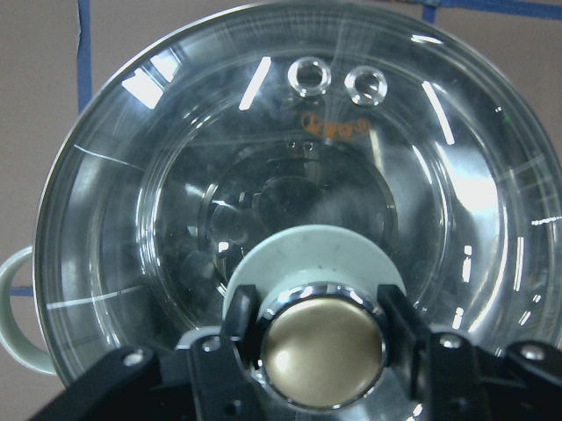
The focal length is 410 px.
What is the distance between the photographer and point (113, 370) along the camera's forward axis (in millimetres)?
98

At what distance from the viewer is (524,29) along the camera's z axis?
0.976 ft

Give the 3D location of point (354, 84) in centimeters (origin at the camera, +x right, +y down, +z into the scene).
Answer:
(3.2, -6.1, 20.0)

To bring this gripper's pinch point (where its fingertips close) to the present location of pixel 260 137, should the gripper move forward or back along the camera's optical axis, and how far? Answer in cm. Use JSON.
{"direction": "forward", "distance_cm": 5.8}

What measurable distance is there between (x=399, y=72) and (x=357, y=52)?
0.072 ft

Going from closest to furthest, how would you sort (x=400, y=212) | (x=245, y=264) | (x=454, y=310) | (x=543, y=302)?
(x=245, y=264)
(x=543, y=302)
(x=454, y=310)
(x=400, y=212)

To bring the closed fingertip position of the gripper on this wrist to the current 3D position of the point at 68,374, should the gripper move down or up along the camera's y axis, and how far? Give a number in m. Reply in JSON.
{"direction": "down", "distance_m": 0.036}

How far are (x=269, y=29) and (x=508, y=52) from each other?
0.21 meters

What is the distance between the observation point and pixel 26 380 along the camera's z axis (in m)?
0.34

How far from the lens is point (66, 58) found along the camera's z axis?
287 millimetres

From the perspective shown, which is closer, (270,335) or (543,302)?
(270,335)

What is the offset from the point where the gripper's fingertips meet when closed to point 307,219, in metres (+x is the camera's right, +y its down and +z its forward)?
(0.000, -0.032, 0.084)

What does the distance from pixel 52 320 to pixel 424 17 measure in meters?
0.30

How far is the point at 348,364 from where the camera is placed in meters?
0.13

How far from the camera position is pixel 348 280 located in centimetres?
13.8

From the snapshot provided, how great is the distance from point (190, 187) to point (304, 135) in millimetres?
68

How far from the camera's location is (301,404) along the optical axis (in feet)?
0.42

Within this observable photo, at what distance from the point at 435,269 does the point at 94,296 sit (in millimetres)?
194

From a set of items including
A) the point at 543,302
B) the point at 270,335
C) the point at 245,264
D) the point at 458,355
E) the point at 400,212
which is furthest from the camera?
the point at 400,212

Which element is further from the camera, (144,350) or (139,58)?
(139,58)

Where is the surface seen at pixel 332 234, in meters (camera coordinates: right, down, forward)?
(0.016, 0.009, 0.146)

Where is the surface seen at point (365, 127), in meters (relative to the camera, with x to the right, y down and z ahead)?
(0.040, -0.042, 0.214)

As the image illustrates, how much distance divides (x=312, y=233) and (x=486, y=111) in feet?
0.35

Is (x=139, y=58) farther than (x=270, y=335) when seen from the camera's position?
Yes

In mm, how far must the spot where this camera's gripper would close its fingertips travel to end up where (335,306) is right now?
36

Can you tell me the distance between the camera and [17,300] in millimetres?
323

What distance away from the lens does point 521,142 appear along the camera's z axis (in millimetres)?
184
